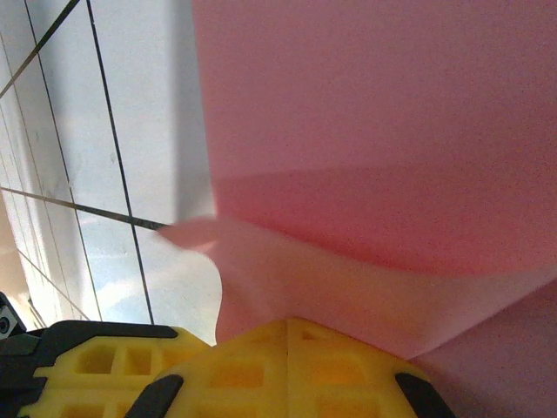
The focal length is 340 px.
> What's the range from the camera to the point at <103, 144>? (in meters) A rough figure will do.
about 0.17 meters
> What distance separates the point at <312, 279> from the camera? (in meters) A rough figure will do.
about 0.08 meters
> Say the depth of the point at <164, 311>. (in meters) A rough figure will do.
about 0.16 meters
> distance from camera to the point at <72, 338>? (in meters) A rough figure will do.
about 0.11 meters
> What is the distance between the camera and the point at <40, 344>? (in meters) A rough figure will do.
about 0.10 meters
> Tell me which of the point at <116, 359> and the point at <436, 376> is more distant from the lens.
the point at <116, 359>
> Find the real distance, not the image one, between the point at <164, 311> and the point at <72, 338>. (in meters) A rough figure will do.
about 0.06 meters
